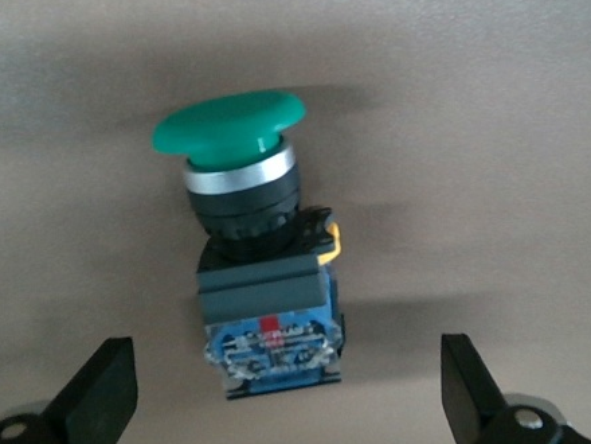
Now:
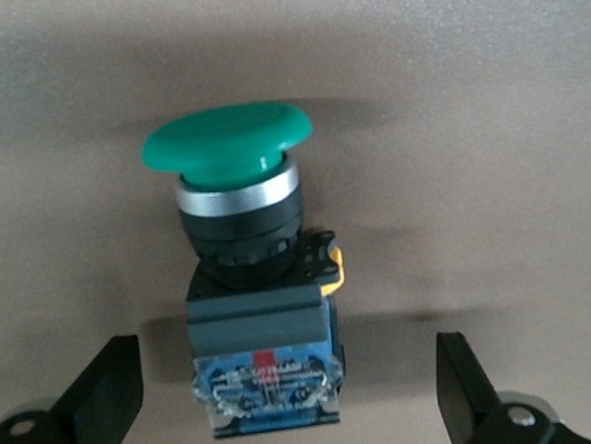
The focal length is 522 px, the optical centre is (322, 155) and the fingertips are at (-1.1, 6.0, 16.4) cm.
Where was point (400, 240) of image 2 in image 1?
[393, 215]
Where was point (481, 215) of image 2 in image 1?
[468, 190]
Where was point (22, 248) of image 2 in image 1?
[47, 233]
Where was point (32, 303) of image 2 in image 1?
[58, 284]
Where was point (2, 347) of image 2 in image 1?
[32, 325]
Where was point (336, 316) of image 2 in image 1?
[336, 288]
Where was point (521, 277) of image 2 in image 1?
[509, 248]
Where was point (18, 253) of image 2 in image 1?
[43, 238]
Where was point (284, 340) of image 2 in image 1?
[286, 306]
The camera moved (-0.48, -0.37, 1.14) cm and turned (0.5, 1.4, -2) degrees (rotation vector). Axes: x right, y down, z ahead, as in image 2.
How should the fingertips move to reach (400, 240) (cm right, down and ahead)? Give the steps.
Match in image 1: (393, 215)
Lens distortion: small
Corrected for the turn = (393, 215) rotated by (-0.5, -1.4, 2) degrees = (378, 222)
Parallax in x = 378 − 400 = -22 px
Pixels from centre = 378 − 322 = 56 px
Depth = (focal length × move right − pixels from centre × move ahead) / parallax = (522 × (-0.48) − 56 × 1.14) / (-22) = (-250.56 − 63.84) / (-22) = -314.4 / (-22) = 14.3 cm
Right of the camera = (x − centre x) × depth / focal length = (400 − 322) × 14.3 / 522 = 2.1 cm
Down from the camera = (y − centre y) × depth / focal length = (240 − 155) × 14.3 / 522 = 2.3 cm
Offset = (right, down, depth) − fingertips = (2.1, 2.3, 14.3) − (-1.1, 6.0, 16.4) = (3.2, -3.7, -2.1) cm
If I closed now, would that point be between the fingertips? no
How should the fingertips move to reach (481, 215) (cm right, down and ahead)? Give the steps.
Match in image 1: (468, 190)
Lens distortion: small
Corrected for the turn = (468, 190) rotated by (-0.5, -1.4, 2) degrees = (453, 199)
Parallax in x = 453 − 481 = -28 px
Pixels from centre = 453 − 322 = 131 px
Depth = (focal length × move right − pixels from centre × move ahead) / parallax = (522 × (-0.48) − 131 × 1.14) / (-28) = (-250.56 − 149.34) / (-28) = -399.9 / (-28) = 14.3 cm
Right of the camera = (x − centre x) × depth / focal length = (481 − 322) × 14.3 / 522 = 4.4 cm
Down from the camera = (y − centre y) × depth / focal length = (215 − 155) × 14.3 / 522 = 1.6 cm
Offset = (right, down, depth) − fingertips = (4.4, 1.6, 14.3) − (-1.1, 6.0, 16.4) = (5.5, -4.4, -2.1) cm
If I closed now, would that point be between the fingertips? no
